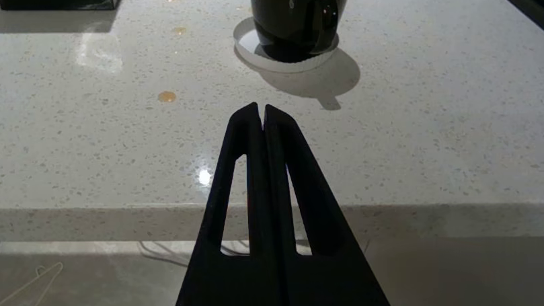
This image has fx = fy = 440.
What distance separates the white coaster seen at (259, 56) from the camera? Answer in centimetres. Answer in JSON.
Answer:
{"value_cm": 40.8}
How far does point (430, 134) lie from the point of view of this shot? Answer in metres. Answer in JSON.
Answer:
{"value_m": 0.357}
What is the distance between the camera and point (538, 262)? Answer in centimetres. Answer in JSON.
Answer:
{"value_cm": 45.6}
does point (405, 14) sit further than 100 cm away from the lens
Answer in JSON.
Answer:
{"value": false}
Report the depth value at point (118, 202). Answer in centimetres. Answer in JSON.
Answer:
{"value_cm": 28.2}
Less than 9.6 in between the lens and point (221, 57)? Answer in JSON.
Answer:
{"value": false}
